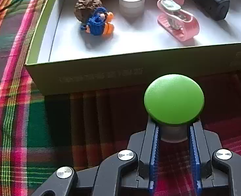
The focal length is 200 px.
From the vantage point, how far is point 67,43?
0.605 feet

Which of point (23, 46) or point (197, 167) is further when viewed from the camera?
point (23, 46)

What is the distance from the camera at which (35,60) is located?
0.14 m

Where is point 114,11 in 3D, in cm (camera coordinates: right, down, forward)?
(-1.0, -9.2, 20.6)

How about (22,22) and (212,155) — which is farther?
(22,22)

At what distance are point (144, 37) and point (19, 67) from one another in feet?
0.41

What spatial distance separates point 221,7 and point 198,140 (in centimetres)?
15.6

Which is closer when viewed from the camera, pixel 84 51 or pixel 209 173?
pixel 209 173

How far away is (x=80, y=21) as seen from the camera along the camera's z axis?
0.622ft

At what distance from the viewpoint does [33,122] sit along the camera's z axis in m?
0.15

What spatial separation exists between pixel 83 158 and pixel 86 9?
132 millimetres

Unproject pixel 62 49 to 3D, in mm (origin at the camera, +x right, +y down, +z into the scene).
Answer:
(-56, -43, 181)

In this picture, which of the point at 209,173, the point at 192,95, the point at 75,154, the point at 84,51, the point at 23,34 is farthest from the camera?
the point at 23,34

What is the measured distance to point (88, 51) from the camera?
0.18 m

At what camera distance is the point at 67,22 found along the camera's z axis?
20.1 centimetres

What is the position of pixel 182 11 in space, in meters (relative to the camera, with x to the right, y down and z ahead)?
(0.056, -0.080, 0.169)

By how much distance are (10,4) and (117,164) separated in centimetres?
26.1

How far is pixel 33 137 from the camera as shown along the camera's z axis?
0.463ft

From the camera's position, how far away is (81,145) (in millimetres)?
136

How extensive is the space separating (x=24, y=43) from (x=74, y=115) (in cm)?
10.7

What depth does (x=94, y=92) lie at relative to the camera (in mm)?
155

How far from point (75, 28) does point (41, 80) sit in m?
0.08

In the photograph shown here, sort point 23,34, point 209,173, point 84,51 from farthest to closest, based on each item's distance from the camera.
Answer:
1. point 23,34
2. point 84,51
3. point 209,173
